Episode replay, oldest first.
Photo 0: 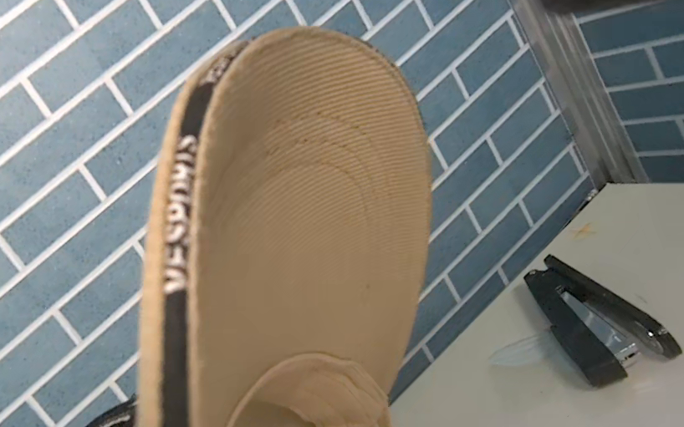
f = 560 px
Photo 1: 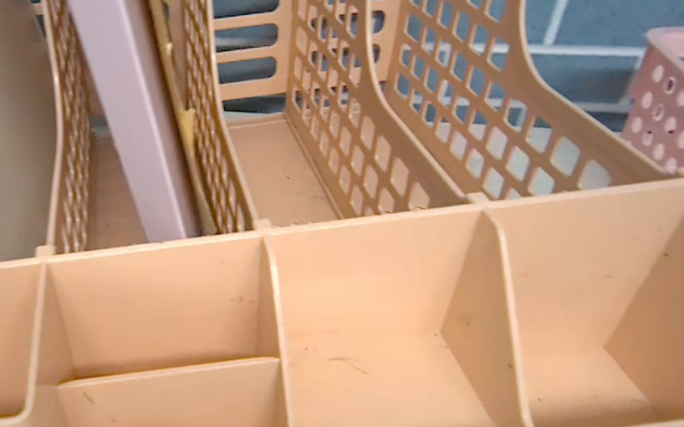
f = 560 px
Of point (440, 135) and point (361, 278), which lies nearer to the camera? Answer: point (361, 278)
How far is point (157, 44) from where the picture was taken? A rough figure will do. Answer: around 16 cm
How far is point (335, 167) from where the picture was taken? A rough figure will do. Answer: around 37 cm
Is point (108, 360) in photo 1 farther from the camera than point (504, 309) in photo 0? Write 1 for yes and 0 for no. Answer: 0
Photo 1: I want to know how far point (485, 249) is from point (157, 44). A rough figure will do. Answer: around 13 cm
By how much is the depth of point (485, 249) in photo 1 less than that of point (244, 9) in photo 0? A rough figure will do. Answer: 29 cm
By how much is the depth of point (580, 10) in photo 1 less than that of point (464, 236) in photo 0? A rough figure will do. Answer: 22 cm
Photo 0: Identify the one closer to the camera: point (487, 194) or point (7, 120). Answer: point (7, 120)
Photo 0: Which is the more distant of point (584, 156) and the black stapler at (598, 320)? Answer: point (584, 156)
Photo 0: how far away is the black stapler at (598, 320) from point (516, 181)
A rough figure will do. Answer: around 20 cm
